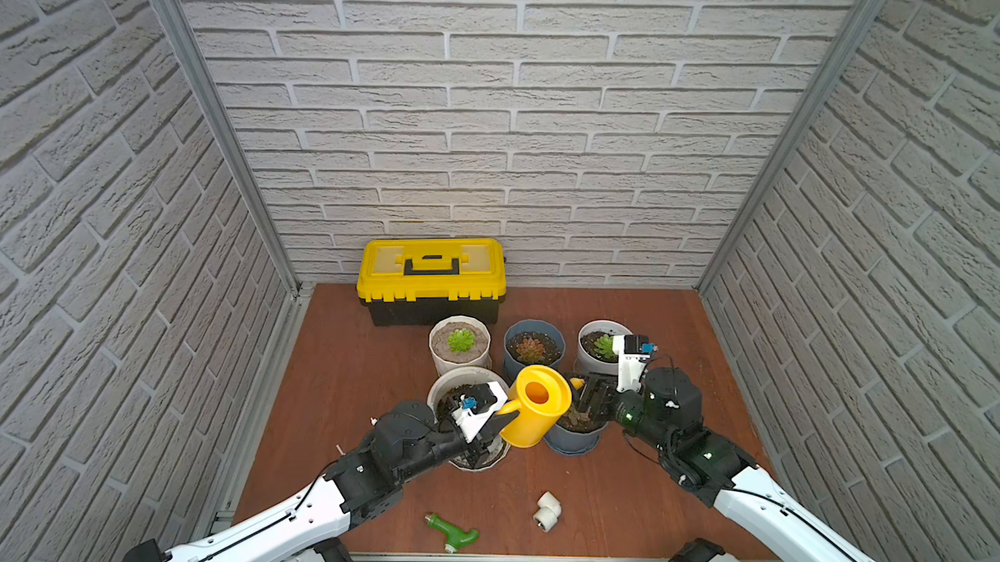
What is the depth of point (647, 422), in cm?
62.1
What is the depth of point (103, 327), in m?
0.62
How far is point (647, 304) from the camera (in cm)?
121.6
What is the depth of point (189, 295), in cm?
81.3
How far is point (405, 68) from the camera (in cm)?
82.5
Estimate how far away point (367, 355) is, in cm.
109.4
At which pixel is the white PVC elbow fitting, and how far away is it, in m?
(549, 509), 0.821 m
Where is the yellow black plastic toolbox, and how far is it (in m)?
(403, 282), 1.017 m
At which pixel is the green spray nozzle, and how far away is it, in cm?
(455, 539), 79.9 cm
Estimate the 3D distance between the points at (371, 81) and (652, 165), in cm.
63.4
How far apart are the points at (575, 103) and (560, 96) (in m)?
0.04
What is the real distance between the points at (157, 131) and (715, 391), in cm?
124.7
